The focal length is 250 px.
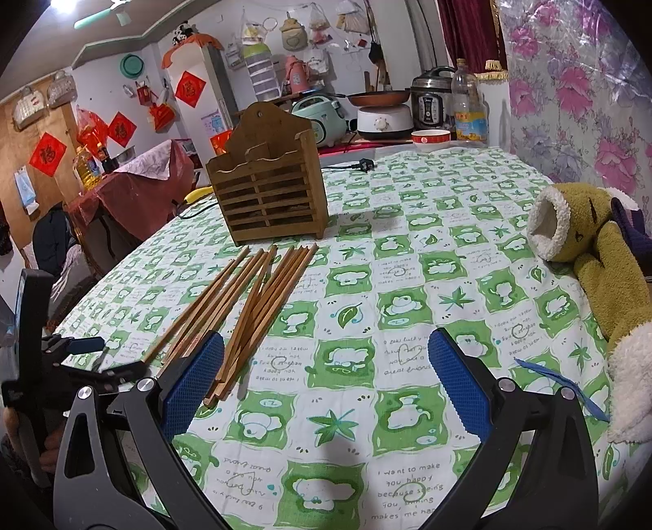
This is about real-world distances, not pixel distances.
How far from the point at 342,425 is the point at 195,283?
0.854ft

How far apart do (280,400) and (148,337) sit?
187mm

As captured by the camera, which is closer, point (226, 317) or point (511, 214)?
point (226, 317)

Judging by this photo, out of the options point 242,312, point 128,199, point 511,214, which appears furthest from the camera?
point 128,199

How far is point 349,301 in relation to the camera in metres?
0.219

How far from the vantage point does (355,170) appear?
0.571m

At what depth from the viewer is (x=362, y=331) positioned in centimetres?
18.9

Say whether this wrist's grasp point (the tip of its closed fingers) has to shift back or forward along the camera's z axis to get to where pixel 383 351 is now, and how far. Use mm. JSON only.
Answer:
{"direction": "forward", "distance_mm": 38}

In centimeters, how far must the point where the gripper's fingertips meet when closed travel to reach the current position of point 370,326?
7.2

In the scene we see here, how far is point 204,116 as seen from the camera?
2064 millimetres

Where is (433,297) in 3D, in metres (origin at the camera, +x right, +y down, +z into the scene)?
(0.091, 0.031, 0.199)

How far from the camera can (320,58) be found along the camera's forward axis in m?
1.784

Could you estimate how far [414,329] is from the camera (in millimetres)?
176

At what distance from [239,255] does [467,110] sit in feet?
2.431

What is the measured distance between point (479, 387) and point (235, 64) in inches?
116.67

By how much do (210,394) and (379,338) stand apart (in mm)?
137

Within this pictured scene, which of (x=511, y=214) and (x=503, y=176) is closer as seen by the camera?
(x=511, y=214)

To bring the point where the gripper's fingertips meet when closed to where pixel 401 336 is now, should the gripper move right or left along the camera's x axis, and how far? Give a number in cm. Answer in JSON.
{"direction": "right", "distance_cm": 5.4}

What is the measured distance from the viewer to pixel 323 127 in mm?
859

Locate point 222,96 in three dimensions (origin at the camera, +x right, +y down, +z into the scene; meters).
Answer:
(-1.065, -1.680, 1.996)

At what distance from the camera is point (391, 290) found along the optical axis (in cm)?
21.8

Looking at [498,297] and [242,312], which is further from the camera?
[242,312]

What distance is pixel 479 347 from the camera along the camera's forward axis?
146 mm

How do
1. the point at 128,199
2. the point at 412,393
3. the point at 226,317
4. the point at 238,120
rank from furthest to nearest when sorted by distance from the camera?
the point at 238,120 → the point at 128,199 → the point at 226,317 → the point at 412,393

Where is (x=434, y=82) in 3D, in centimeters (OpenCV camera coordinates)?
(40.4, -67.0, 70.2)

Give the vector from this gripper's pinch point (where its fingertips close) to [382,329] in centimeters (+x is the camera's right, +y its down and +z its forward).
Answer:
(4.2, 1.6, 5.6)

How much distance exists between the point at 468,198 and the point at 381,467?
0.362 meters
